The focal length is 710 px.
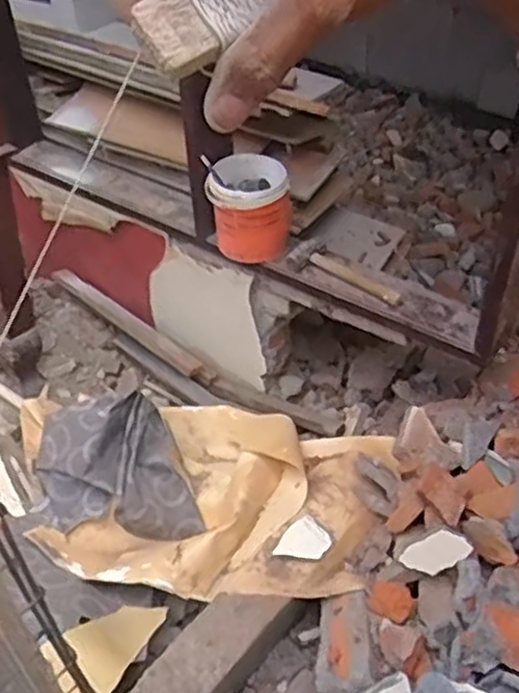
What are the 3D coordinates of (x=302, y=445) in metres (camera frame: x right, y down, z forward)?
(0.113, 0.255, 1.847)

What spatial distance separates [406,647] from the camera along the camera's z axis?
56.83 inches

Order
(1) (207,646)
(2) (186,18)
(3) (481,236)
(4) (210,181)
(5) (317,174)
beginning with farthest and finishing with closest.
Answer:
(3) (481,236) → (5) (317,174) → (4) (210,181) → (1) (207,646) → (2) (186,18)

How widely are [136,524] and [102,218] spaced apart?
2.708ft

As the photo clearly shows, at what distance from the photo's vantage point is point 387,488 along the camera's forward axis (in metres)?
1.710

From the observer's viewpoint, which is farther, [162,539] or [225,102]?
[162,539]

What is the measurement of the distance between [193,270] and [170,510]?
622 millimetres

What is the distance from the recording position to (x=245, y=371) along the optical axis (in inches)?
81.51

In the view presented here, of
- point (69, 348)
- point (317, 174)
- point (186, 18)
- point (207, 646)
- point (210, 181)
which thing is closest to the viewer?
point (186, 18)

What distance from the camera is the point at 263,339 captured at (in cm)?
193.2

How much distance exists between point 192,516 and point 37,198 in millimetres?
1055

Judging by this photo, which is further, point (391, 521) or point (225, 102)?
point (391, 521)

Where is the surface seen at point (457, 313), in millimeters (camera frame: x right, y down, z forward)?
(437, -74, 1548)

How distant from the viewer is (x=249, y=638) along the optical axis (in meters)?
1.475

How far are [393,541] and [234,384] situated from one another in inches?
28.28

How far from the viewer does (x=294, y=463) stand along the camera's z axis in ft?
5.772

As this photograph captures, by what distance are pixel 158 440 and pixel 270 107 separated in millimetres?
866

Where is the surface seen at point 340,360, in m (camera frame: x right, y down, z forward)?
(0.255, 0.041, 2.210)

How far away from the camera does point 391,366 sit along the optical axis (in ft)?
6.843

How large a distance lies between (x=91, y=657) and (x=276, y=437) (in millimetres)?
659

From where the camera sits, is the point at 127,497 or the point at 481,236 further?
the point at 481,236

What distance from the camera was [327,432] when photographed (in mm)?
1890

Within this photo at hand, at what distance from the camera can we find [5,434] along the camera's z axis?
6.545ft
